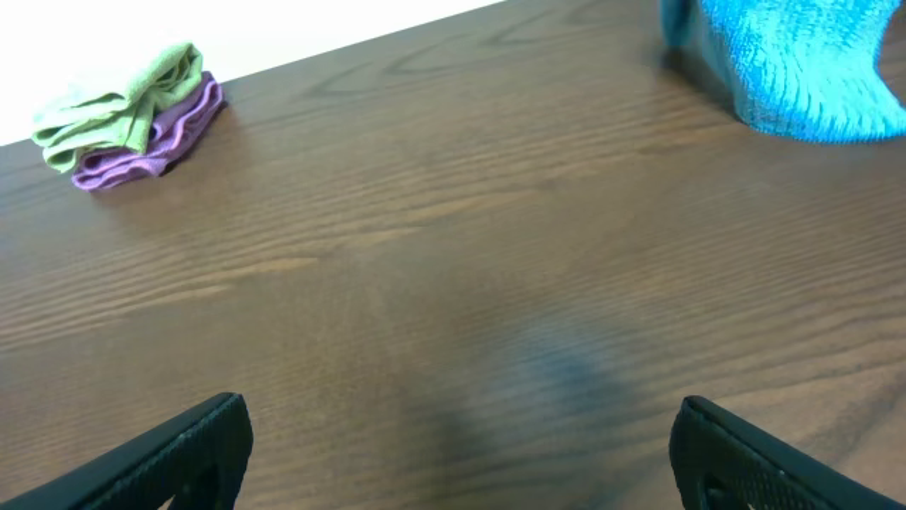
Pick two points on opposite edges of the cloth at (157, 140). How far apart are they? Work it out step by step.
Real size ≈ 16.0 cm
Opposite edges: (85, 190), (222, 96)
Size in pixels = √((222 − 85)² + (190 − 96)²) = 166 px
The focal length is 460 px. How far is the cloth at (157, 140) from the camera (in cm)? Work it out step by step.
Distance = focal length × real size ÷ size in pixels = 460 × 16.0 ÷ 166 = 44.3 cm
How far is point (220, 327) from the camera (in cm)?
29.2
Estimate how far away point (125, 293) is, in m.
0.329
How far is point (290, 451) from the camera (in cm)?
22.9
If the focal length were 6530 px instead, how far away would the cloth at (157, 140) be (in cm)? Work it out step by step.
Distance = focal length × real size ÷ size in pixels = 6530 × 16.0 ÷ 166 = 629.4 cm
